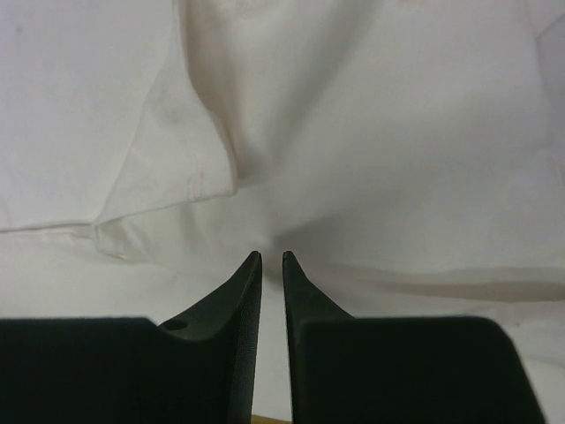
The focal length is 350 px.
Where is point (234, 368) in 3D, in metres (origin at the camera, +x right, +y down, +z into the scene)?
(-0.011, 0.034, 0.076)

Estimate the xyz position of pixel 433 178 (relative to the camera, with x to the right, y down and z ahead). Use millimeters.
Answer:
(57, -13, 131)

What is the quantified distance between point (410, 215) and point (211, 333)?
0.101 metres

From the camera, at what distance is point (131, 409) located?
0.035 meters

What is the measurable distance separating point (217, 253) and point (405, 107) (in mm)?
107

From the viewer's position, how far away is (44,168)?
0.599 ft

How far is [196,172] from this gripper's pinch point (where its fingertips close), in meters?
0.052

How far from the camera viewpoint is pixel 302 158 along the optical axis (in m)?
0.142

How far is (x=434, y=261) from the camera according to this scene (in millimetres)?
144

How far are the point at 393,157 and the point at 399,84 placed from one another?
0.027 m

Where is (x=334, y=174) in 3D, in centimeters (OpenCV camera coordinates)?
(2.0, -1.6, 14.1)

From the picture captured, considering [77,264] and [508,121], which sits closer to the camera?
[508,121]

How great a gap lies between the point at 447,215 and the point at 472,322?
0.111 metres

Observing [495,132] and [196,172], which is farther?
[196,172]

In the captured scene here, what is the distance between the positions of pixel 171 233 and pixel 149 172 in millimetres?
32

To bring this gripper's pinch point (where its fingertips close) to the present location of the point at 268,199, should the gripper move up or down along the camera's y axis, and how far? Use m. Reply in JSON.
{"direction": "up", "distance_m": 0.026}

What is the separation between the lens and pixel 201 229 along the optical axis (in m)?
0.167

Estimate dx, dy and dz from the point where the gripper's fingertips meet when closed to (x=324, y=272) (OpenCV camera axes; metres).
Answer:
(0.024, 0.007, 0.011)

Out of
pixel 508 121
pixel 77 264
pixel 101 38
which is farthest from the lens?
pixel 77 264

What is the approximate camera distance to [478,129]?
121 mm

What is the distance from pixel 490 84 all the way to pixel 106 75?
15.3 cm

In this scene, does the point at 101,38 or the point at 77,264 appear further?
the point at 77,264

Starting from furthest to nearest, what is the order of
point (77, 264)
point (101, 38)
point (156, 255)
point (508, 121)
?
point (77, 264) > point (156, 255) > point (101, 38) > point (508, 121)

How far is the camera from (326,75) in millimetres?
128

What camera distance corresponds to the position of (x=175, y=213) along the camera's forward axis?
169 mm

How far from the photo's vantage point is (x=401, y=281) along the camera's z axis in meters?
0.153

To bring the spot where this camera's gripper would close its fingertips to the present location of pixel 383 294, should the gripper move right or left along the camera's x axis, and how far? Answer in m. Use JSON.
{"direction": "right", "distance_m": 0.051}
